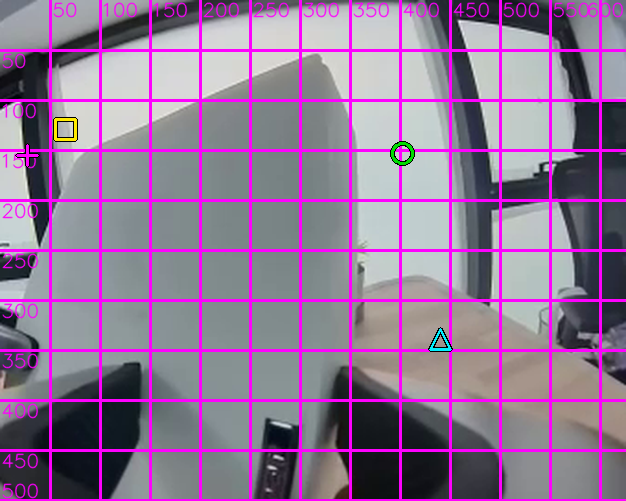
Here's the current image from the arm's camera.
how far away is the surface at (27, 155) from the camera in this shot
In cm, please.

The depth is 68.8 cm.

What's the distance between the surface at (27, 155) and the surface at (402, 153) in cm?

Close to 151.6 cm.

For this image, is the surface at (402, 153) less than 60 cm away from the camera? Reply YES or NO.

NO

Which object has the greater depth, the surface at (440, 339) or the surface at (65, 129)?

The surface at (65, 129) is the more distant one.

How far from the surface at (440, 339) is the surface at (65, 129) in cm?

My estimate is 140.9 cm.

